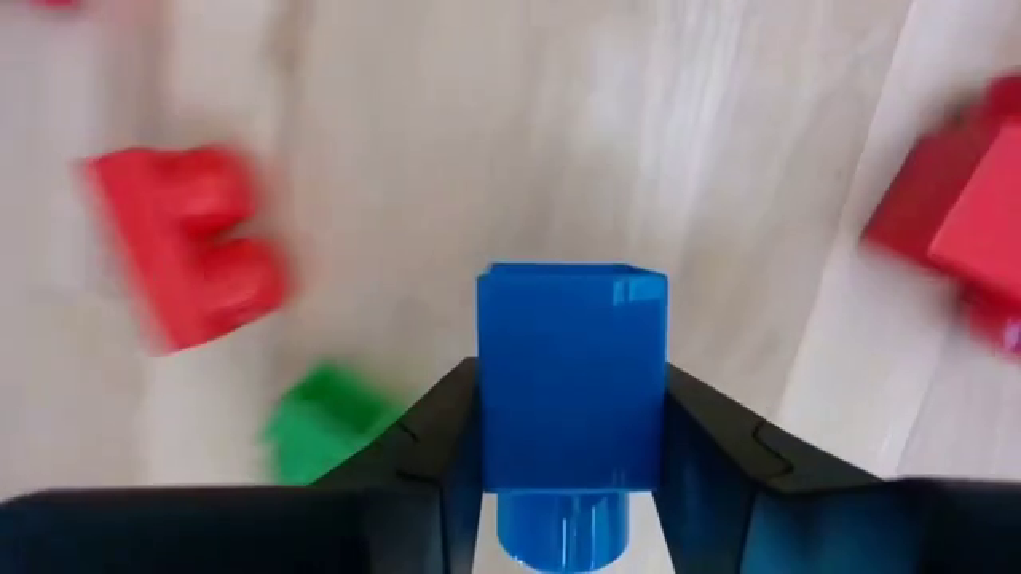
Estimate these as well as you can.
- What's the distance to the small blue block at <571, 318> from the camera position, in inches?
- roughly 3.3 in
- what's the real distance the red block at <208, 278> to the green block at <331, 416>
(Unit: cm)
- roughly 5.8 cm
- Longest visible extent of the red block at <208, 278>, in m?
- roughly 0.059 m
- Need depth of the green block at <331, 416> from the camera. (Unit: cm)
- roughly 16.9 cm
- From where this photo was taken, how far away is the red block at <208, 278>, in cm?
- roughly 16.1 cm
